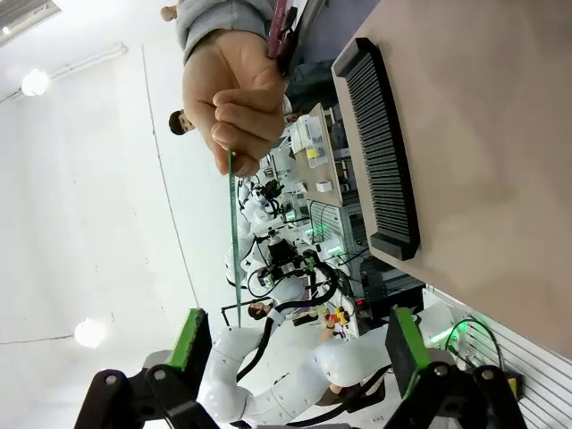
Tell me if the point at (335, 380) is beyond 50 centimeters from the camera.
Yes.
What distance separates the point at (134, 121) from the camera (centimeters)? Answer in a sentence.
Along the camera's viewing axis, the point at (134, 121) is 489.3 centimeters out.
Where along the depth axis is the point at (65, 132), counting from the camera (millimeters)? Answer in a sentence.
The distance between the lens and the point at (65, 132) is 4390 millimeters.
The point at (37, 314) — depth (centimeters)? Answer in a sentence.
The depth of the point at (37, 314) is 416.6 centimeters.
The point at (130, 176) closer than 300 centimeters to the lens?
No.
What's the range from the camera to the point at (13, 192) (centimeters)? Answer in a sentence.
The estimated depth of the point at (13, 192) from the camera is 409.5 centimeters.
